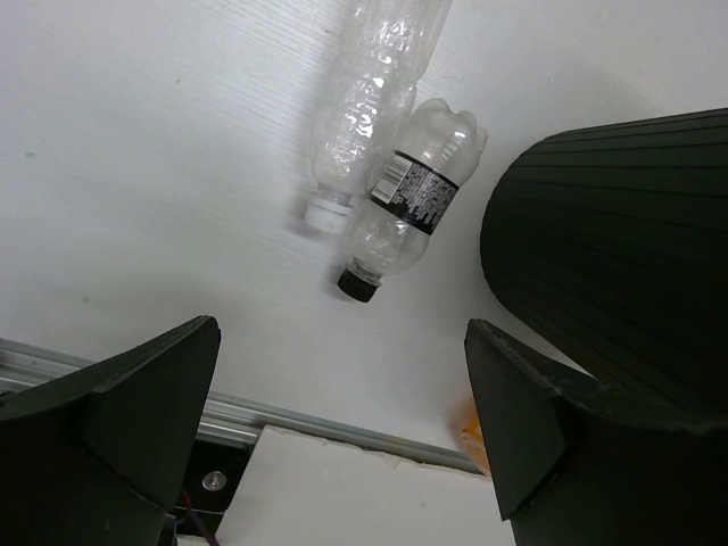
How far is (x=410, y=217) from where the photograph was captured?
1.025 feet

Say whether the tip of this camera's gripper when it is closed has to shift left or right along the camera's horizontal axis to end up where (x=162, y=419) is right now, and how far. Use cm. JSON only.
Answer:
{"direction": "left", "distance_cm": 4.2}

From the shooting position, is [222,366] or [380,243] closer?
[380,243]

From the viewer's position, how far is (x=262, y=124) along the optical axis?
323 millimetres

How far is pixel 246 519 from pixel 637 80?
20.90 inches

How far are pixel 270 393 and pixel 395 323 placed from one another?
0.125 meters

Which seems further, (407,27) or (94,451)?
(407,27)

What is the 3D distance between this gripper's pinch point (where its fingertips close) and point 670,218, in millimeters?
171

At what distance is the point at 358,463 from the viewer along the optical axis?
0.426 metres

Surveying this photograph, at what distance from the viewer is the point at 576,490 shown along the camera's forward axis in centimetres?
7.5

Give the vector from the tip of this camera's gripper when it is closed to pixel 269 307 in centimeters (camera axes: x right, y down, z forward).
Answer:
(-6.5, 0.8, 21.4)

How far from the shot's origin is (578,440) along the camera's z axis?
75mm

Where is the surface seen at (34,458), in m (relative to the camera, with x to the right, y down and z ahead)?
(-0.048, 0.027, 0.066)

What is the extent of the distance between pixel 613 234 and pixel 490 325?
0.153m

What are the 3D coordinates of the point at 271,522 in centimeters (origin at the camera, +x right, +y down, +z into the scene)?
(-8.0, 23.2, 42.0)

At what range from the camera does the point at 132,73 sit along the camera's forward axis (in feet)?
0.963

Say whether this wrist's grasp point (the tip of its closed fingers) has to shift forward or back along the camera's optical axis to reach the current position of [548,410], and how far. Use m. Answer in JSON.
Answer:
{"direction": "back", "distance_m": 0.064}

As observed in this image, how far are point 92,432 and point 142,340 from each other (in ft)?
0.957

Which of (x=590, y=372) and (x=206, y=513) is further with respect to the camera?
(x=206, y=513)

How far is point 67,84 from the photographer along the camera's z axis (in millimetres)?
287

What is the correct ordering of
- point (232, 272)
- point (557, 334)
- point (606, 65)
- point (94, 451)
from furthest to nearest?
point (606, 65) > point (232, 272) > point (557, 334) > point (94, 451)

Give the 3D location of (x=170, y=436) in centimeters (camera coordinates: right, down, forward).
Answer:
(-4.7, 4.1, 11.3)

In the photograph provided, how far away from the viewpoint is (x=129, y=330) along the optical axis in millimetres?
341

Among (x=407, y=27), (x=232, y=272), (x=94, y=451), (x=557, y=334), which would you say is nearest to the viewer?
(x=94, y=451)

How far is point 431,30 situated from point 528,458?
287mm

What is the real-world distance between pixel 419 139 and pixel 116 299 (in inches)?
9.87

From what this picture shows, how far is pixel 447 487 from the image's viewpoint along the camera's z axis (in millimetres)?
463
